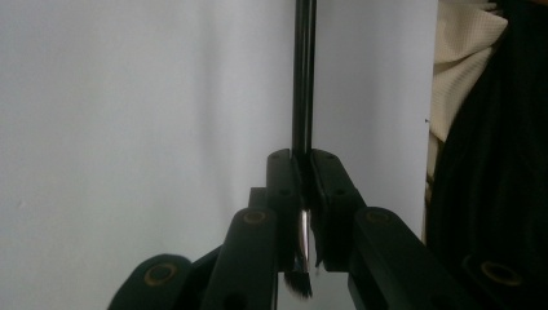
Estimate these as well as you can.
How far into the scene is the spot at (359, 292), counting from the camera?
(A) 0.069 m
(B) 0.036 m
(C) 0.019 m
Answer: A
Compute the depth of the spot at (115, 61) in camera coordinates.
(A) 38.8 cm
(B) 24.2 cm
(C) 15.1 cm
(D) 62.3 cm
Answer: C
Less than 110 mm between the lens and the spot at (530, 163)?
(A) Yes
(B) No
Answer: B
